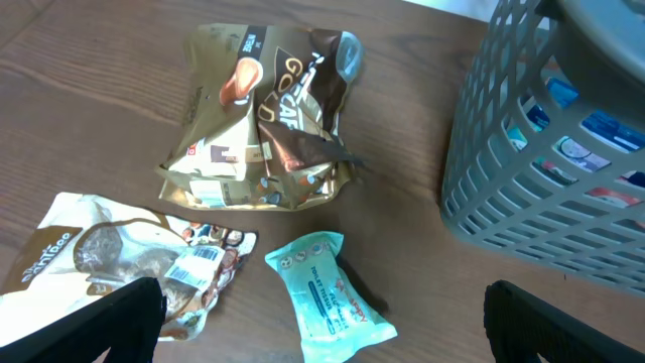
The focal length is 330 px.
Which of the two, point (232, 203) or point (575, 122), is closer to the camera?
point (575, 122)

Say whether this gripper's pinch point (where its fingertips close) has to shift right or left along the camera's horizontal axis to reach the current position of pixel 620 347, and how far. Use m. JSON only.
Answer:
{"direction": "right", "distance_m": 0.055}

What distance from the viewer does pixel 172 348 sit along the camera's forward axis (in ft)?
0.998

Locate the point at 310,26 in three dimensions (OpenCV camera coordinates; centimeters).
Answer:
(-2.1, -24.0, 50.4)

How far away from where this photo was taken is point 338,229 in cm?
36.3

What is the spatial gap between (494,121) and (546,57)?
0.218ft

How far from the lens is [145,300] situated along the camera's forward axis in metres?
0.087

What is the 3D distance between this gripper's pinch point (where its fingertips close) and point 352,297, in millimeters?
208

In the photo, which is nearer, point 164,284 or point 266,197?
point 164,284

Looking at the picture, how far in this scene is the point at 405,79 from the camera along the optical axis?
0.466m

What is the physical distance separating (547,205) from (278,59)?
274mm

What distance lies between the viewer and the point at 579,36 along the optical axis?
121 millimetres

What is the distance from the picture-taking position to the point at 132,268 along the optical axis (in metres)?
0.316

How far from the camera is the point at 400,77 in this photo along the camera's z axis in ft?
1.534

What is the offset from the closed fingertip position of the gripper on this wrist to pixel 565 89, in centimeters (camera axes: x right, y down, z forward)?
(12.0, -7.9, 6.4)

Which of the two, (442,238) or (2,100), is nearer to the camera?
(442,238)

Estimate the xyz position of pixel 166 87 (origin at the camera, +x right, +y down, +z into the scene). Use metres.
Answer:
(-0.212, -0.127, 0.437)

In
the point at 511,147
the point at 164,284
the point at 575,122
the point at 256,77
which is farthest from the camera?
the point at 256,77

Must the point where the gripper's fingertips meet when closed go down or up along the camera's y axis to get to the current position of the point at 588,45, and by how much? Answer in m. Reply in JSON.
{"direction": "up", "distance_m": 0.084}

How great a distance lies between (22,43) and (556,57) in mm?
631

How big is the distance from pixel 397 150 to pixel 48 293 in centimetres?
38.2

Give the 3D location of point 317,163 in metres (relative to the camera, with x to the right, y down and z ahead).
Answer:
(-0.006, -0.017, 0.316)

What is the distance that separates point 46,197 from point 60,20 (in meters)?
0.295

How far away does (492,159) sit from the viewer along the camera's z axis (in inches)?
9.03

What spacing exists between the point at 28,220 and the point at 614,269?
22.53 inches

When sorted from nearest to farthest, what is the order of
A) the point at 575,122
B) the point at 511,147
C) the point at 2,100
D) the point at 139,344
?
the point at 139,344 → the point at 575,122 → the point at 511,147 → the point at 2,100

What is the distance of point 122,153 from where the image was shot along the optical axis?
15.34 inches
